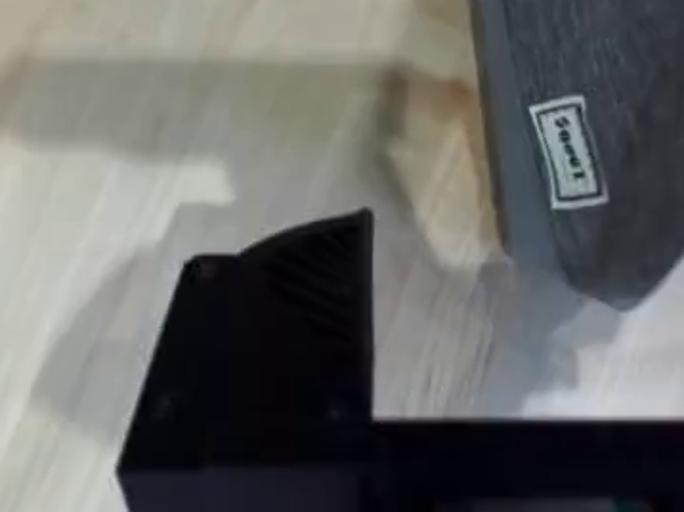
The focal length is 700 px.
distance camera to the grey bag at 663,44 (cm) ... 20.2
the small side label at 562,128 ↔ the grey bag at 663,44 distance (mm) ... 47
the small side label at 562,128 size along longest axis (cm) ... 3.8
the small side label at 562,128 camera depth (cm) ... 23.9
